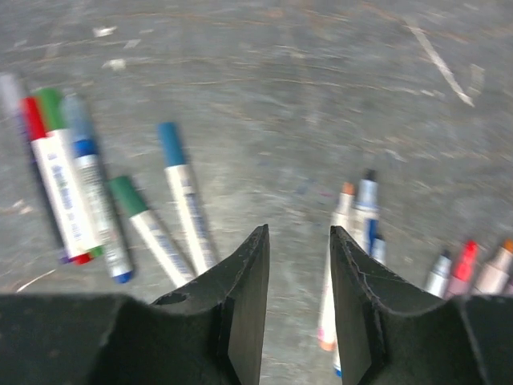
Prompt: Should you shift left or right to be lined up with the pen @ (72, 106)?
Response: left

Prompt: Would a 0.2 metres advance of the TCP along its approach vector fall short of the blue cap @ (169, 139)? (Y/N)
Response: N

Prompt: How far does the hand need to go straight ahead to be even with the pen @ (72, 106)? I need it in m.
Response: 0.121

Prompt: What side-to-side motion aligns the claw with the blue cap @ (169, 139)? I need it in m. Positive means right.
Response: -0.092

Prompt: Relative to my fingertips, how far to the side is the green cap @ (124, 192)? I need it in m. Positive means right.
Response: -0.125

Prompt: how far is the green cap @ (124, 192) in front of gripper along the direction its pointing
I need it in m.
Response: 0.073

